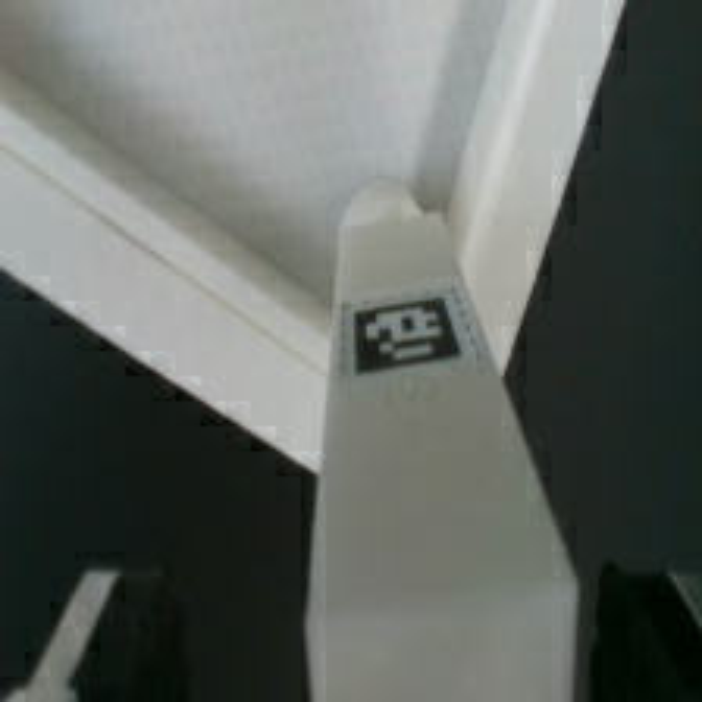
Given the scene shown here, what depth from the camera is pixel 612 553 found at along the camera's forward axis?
0.233m

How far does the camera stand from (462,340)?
10.1 cm

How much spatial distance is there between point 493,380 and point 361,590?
39mm

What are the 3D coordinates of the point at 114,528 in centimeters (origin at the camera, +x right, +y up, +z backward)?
(-10.0, -4.3, -20.7)

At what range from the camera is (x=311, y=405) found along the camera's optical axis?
174 millimetres

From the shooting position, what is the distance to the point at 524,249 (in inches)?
6.84

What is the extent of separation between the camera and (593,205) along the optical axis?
202mm

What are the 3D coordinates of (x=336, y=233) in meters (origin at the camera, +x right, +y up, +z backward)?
(-0.008, 0.025, -0.194)

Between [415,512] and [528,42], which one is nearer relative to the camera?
[415,512]

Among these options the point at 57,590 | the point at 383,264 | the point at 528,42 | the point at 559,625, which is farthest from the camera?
the point at 57,590

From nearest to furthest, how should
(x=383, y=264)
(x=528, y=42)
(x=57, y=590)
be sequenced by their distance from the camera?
(x=383, y=264) → (x=528, y=42) → (x=57, y=590)

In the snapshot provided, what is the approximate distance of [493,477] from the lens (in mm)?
73

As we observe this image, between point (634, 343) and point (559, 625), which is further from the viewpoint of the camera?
point (634, 343)

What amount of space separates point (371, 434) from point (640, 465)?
192 mm

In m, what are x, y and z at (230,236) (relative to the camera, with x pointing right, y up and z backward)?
(-0.048, 0.023, -0.187)

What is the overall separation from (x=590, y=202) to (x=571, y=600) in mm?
165

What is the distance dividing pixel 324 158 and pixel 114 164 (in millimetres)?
73

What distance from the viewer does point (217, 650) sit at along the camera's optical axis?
0.222 metres

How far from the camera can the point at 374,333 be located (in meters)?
0.108

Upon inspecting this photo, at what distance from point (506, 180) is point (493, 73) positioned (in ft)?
0.087

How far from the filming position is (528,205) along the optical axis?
17.1cm

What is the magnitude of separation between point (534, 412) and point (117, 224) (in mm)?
169

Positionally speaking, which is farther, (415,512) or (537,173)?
(537,173)
